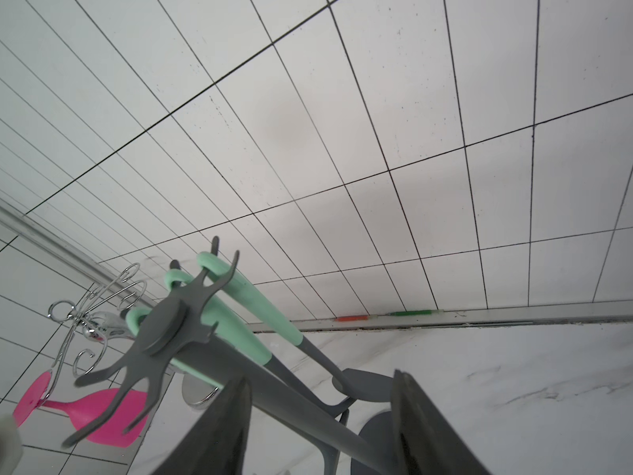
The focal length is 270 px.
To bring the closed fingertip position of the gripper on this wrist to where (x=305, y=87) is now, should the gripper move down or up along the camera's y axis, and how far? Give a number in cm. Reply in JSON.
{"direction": "up", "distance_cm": 19.0}

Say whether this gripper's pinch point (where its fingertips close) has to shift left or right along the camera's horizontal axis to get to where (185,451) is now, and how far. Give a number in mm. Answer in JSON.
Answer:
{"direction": "left", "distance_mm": 32}

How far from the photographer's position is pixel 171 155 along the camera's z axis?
0.36 meters

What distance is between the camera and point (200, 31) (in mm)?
247

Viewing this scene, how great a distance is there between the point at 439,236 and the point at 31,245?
82.8cm

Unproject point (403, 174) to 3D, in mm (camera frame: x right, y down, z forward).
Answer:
(103, -70, 313)

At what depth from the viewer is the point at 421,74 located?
236 millimetres

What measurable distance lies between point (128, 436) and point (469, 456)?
0.62 meters

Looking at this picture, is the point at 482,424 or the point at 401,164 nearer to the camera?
the point at 401,164

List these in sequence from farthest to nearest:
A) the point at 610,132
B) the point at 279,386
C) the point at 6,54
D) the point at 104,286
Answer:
1. the point at 104,286
2. the point at 6,54
3. the point at 610,132
4. the point at 279,386

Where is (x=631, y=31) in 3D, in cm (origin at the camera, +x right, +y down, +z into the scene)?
(22.5, -13.6, 18.7)

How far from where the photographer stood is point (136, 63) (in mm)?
282

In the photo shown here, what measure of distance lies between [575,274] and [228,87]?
0.50 metres

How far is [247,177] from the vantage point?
365 millimetres

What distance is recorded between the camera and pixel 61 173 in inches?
17.42

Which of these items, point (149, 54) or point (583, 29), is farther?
point (149, 54)

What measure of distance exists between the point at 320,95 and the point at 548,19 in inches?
7.24

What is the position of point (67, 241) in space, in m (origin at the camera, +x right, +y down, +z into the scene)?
(-0.574, 0.008, 0.617)

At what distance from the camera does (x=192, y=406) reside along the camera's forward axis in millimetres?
602

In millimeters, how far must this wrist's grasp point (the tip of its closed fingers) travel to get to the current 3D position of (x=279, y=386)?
111

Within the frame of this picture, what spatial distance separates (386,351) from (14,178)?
0.73 metres

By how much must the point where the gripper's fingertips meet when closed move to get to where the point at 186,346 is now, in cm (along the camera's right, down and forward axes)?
(-6.6, 0.0, 3.7)

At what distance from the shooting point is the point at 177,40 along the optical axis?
258 millimetres

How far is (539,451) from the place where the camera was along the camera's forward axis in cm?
31.7

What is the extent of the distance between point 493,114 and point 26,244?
0.88m

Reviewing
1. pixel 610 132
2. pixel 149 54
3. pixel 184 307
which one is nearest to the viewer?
pixel 184 307

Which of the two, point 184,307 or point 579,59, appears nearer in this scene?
point 184,307
